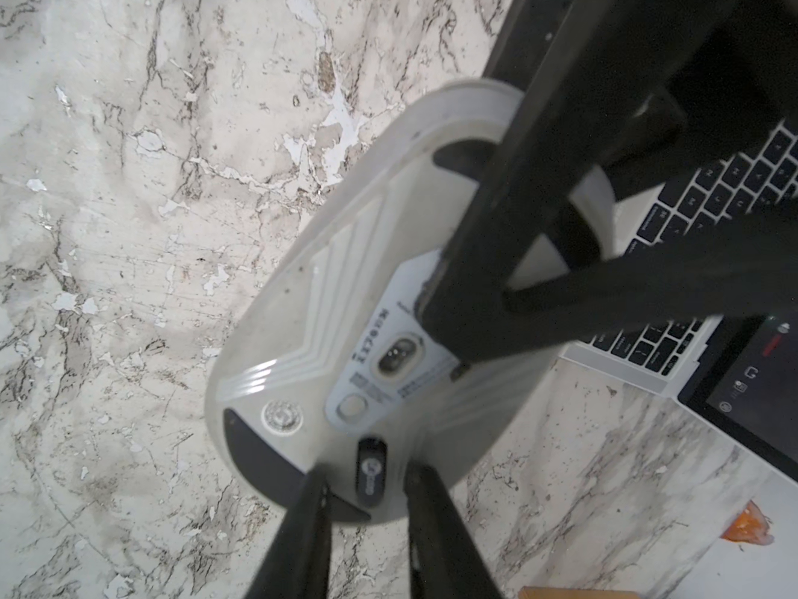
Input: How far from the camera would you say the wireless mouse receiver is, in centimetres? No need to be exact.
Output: 9 cm.
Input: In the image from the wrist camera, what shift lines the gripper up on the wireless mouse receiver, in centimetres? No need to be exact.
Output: 0 cm right and 1 cm up.
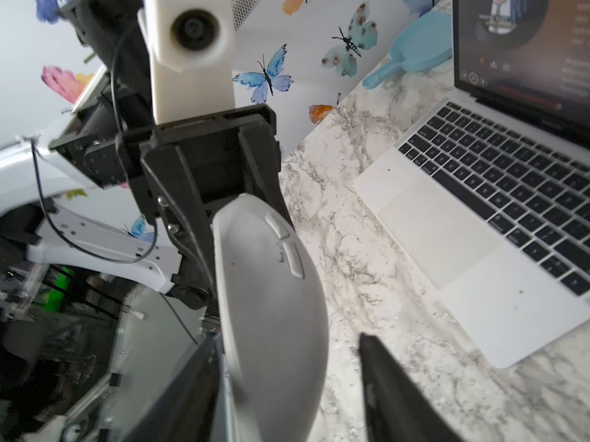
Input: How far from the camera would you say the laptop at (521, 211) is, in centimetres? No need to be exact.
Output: 29 cm.
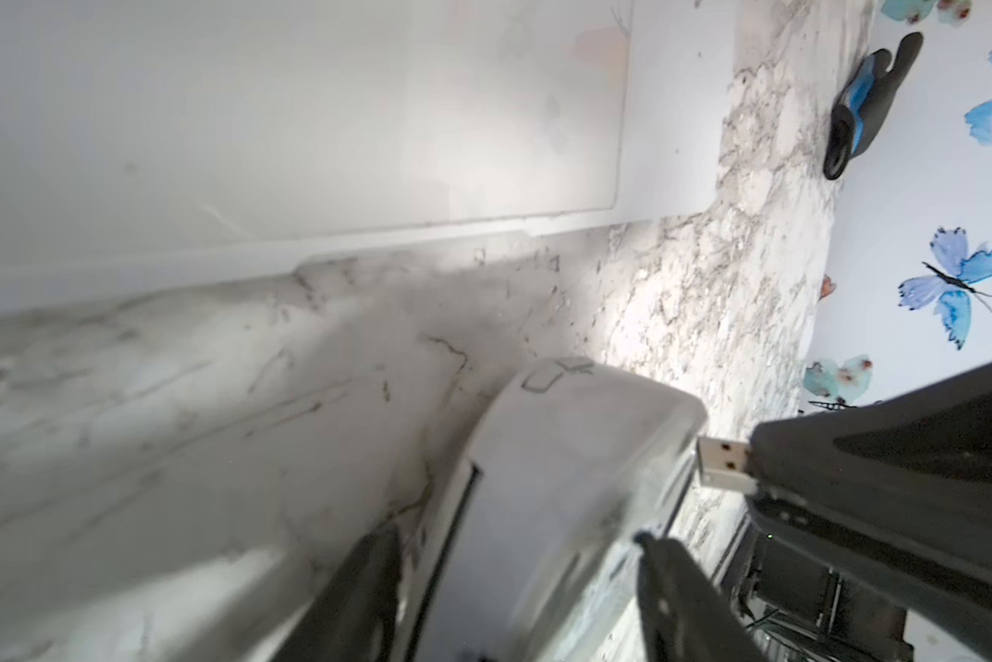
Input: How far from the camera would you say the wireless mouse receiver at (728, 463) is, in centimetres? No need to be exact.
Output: 10 cm.
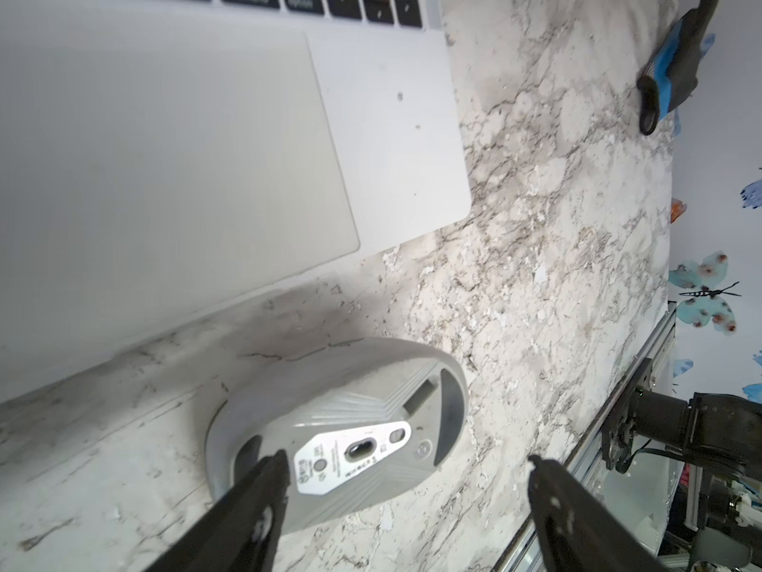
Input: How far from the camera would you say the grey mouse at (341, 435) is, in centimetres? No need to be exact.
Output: 11 cm.
